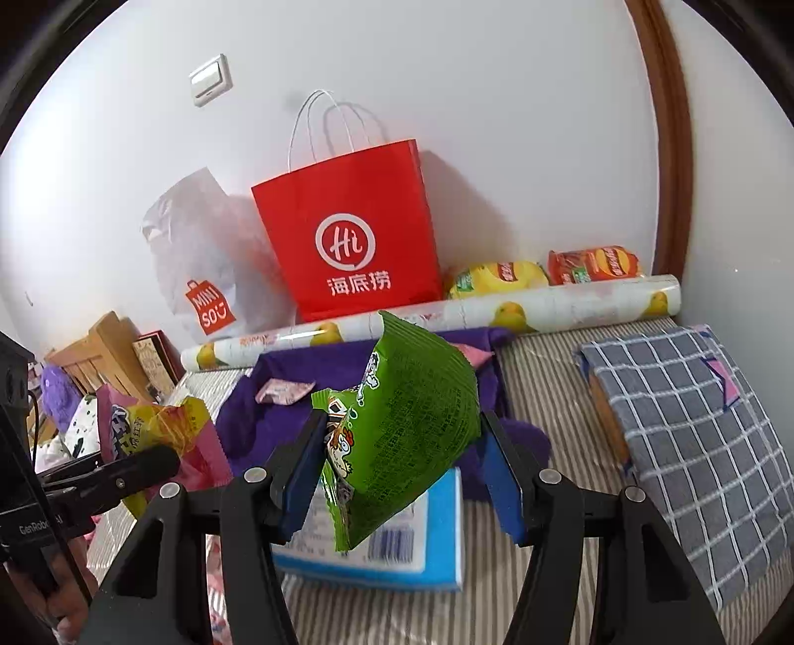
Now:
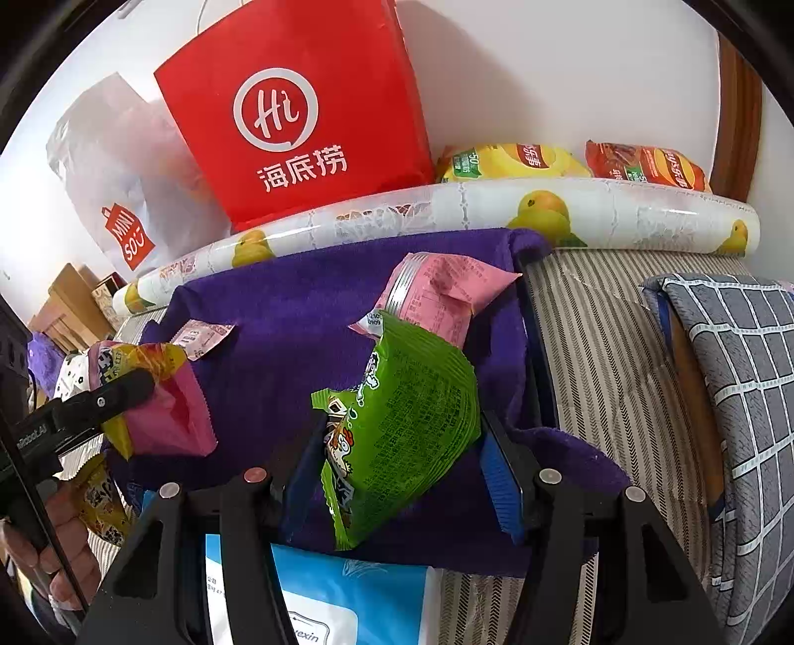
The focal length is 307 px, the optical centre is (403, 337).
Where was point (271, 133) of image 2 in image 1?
[341, 257]
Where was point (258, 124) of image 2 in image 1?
[333, 250]
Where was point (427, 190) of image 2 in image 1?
[441, 304]
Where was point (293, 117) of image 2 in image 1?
[358, 249]
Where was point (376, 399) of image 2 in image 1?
moved
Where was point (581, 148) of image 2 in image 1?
[545, 257]
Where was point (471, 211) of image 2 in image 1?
[467, 317]
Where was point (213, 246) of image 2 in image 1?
[293, 329]
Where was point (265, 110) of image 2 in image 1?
[339, 241]
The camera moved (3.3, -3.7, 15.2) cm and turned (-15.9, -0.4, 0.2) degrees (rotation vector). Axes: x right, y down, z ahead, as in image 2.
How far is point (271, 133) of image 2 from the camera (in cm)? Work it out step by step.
Same point in image 1: (341, 257)
Lens distortion: too large to triangulate
Depth ≈ 20.7 cm
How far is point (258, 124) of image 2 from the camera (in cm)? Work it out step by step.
Same point in image 1: (333, 250)
Lens distortion: too large to triangulate
Depth ≈ 19.9 cm
